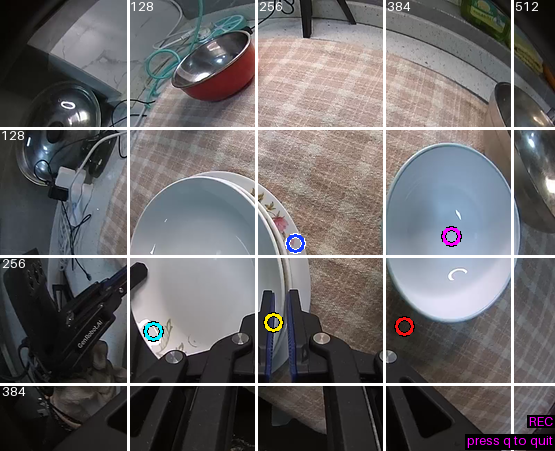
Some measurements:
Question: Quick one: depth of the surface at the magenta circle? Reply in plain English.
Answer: 12.9 cm or so.

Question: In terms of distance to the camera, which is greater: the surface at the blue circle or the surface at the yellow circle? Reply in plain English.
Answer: The surface at the blue circle, by depth.

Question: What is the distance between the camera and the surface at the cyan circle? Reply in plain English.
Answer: Its depth is about 17.6 cm.

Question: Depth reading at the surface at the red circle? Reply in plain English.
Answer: 14.9 cm.

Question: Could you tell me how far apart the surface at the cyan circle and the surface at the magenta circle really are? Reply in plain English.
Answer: approx 28.3 cm

